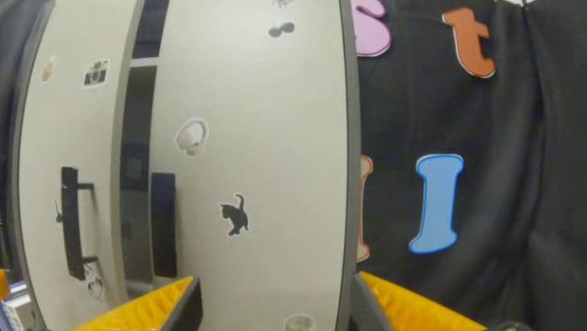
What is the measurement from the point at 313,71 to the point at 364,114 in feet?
1.33

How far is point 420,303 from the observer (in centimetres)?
11.4

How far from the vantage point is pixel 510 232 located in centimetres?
75.4

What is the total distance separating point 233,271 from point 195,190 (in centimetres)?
13.4

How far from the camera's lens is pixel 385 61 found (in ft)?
2.46

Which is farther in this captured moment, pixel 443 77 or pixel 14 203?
pixel 443 77

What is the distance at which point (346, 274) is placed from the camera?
37.9cm

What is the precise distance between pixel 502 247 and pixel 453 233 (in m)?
0.20

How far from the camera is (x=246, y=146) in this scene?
1.244ft

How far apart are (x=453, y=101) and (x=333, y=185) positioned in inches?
23.23

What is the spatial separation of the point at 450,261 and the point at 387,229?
25.2 cm

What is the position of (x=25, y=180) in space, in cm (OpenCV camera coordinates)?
(-38.8, 3.1, 31.3)

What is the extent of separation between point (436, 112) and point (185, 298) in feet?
2.63

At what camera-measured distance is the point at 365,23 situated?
748 mm

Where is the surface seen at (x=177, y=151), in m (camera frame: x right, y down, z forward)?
(-0.153, -0.021, 0.379)

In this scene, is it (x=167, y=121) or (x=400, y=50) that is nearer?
(x=167, y=121)

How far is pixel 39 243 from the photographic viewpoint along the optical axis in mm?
308

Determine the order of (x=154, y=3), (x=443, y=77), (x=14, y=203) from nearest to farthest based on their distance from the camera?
1. (x=14, y=203)
2. (x=154, y=3)
3. (x=443, y=77)

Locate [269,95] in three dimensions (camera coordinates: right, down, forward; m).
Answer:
(-0.031, -0.103, 0.381)

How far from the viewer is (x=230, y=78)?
0.38m

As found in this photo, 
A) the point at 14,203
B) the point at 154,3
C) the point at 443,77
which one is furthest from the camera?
the point at 443,77

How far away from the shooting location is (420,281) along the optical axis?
2.600 feet
